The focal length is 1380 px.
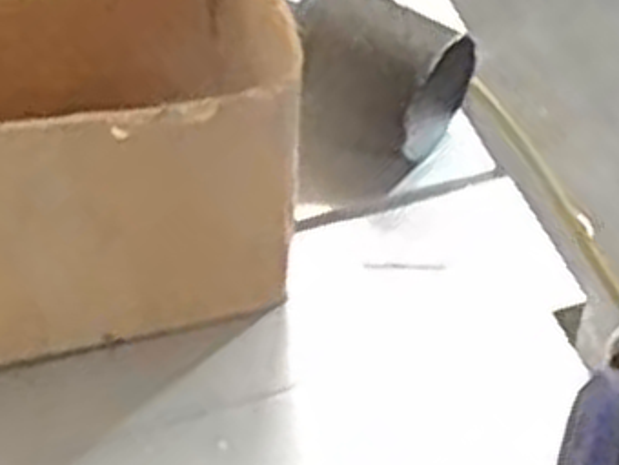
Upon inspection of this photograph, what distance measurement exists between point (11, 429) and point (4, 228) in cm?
10.4

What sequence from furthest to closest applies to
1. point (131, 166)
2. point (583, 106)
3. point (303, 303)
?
point (583, 106)
point (303, 303)
point (131, 166)

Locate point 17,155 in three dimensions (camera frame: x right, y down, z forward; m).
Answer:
(-0.134, -0.035, 0.634)

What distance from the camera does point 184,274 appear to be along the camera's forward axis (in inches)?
28.23

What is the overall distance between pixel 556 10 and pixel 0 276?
1.644 m

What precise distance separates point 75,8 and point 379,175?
0.662 feet

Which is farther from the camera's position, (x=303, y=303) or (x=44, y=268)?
(x=303, y=303)

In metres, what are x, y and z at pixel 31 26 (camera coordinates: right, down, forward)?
(-0.137, -0.102, 0.683)

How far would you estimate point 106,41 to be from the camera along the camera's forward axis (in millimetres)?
692

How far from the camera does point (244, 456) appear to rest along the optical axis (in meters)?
0.697

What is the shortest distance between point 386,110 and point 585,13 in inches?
57.75

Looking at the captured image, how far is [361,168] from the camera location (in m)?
0.782

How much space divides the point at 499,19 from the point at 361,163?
4.670ft

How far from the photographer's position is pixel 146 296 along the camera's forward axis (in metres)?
0.713

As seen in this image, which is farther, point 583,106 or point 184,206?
point 583,106

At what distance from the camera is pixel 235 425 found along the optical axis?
0.698 metres

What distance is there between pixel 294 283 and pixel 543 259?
5.64 inches

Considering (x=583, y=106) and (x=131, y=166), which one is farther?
(x=583, y=106)

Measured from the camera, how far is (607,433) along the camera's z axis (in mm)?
539

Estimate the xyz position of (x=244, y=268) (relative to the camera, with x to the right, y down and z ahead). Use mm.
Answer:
(-34, 19, 730)

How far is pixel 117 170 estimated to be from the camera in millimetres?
668

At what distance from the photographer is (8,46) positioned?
680 millimetres

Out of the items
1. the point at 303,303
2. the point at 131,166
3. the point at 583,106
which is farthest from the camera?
the point at 583,106
